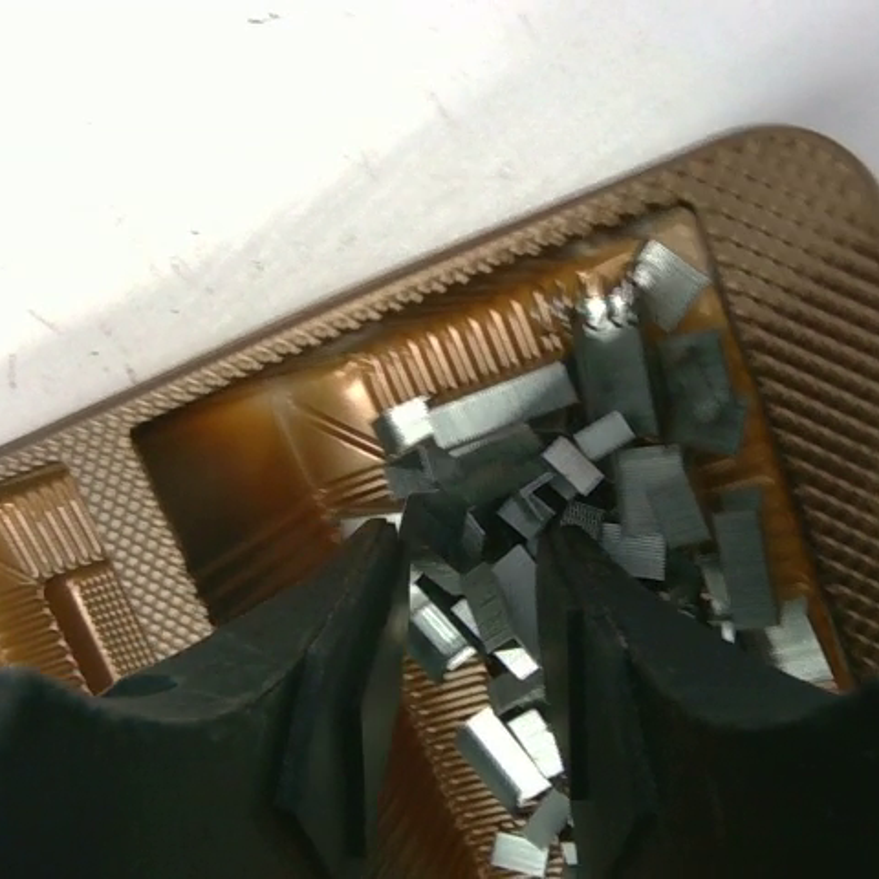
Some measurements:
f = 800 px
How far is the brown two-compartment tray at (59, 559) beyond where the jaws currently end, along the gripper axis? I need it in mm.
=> 23
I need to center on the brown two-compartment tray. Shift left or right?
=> left
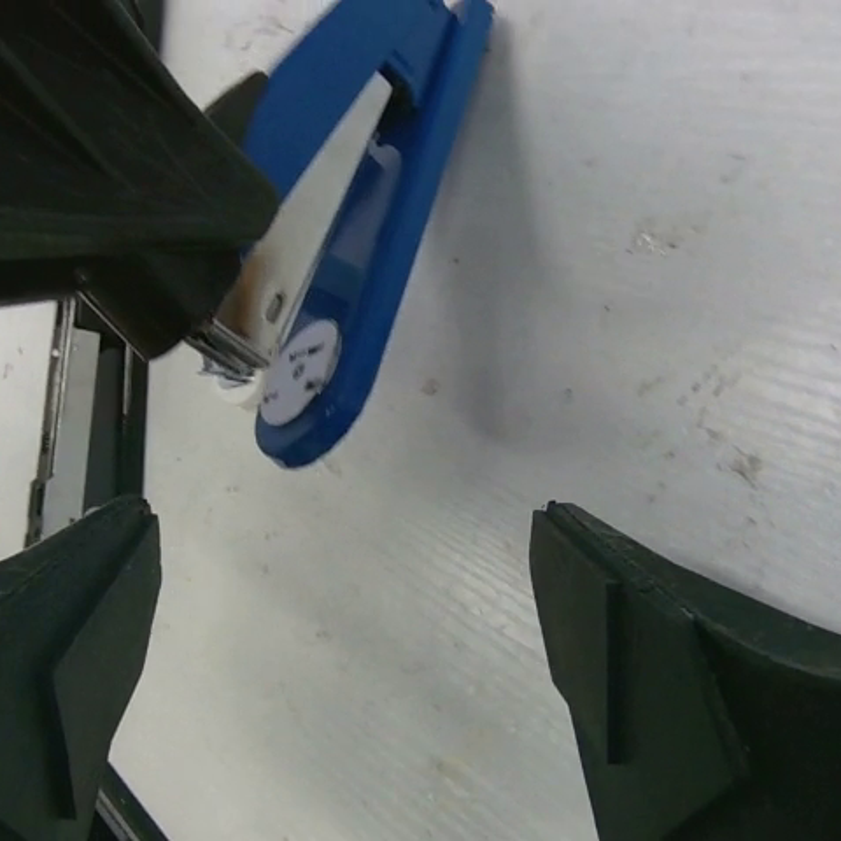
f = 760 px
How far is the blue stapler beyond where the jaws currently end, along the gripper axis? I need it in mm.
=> 104
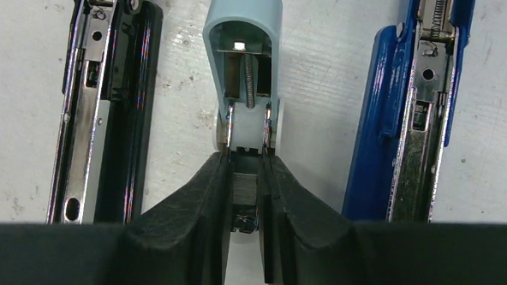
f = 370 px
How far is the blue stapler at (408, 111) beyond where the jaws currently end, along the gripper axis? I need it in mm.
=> 8
